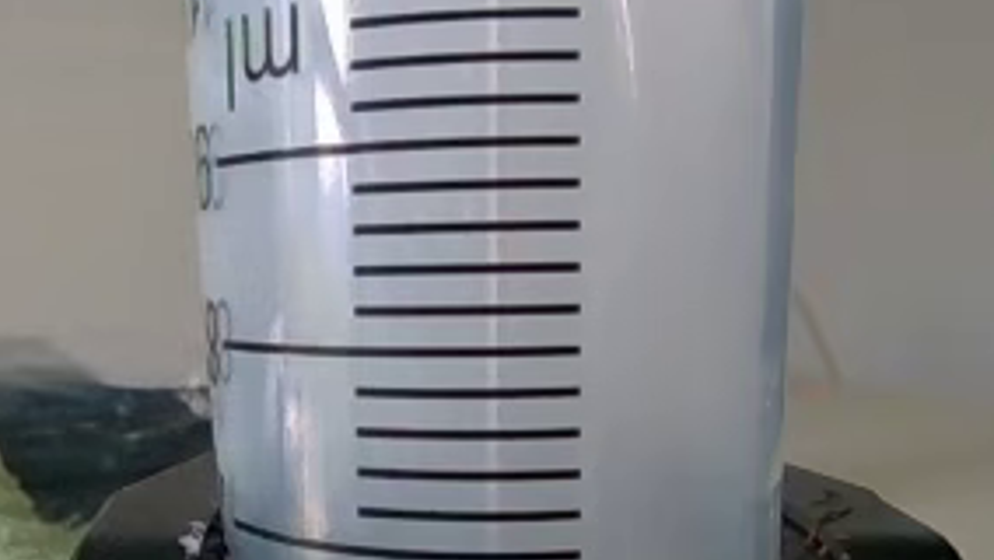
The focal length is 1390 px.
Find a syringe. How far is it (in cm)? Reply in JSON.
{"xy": [505, 418], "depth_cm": 7.1}
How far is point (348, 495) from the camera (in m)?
0.07
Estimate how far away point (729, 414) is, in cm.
7.4
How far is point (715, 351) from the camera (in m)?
0.07
